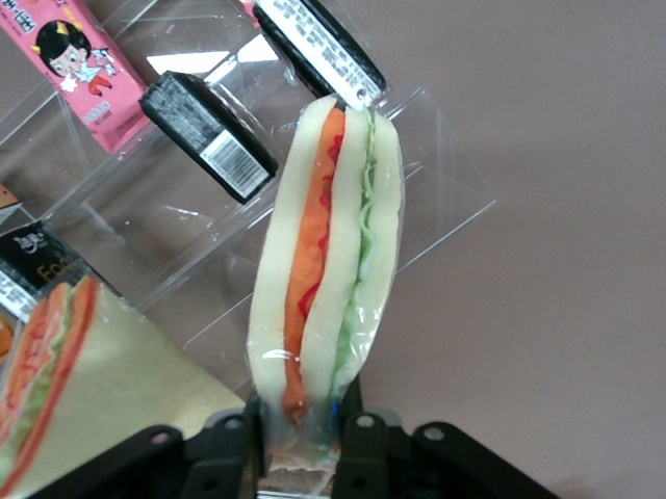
the sandwich located at (327,261) width (centimetres)	5.0
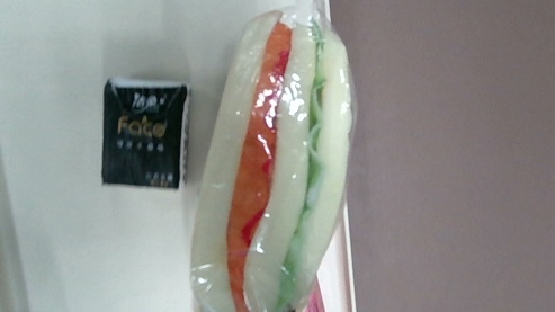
the black packet located at (145,133) width (centimetres)	5.3
